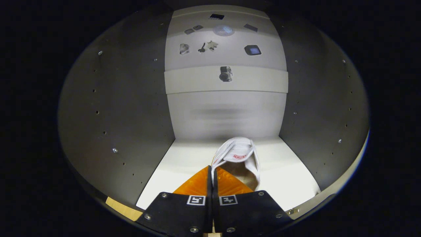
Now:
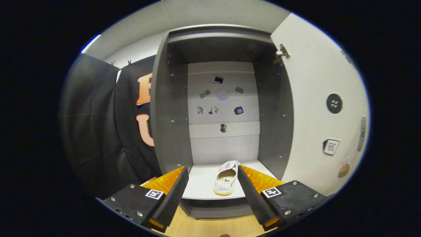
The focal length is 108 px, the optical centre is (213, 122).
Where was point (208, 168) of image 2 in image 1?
[196, 149]
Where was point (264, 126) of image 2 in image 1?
[298, 79]
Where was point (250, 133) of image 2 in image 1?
[272, 89]
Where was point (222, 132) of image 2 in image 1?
[222, 81]
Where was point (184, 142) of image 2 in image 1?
[145, 99]
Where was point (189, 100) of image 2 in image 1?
[168, 39]
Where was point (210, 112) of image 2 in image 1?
[202, 50]
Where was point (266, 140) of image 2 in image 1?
[303, 103]
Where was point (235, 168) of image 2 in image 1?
[248, 158]
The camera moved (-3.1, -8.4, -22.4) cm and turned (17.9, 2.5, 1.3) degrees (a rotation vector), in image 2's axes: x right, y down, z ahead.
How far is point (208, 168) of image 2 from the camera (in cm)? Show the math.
Match in image 1: (196, 149)
Lens distortion: too large to triangulate
Depth by eye ≈ 47.2 cm
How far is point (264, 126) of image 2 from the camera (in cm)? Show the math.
Match in image 1: (298, 79)
Lens distortion: too large to triangulate
Depth by eye ≈ 44.2 cm
